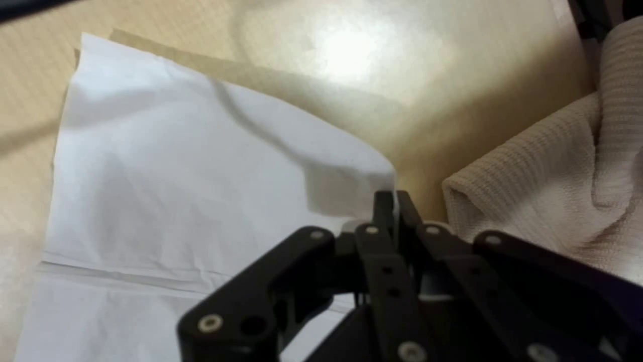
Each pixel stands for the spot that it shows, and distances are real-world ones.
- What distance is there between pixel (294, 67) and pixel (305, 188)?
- 7.2 centimeters
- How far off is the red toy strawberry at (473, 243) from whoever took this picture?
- I don't see the red toy strawberry anywhere in the frame.
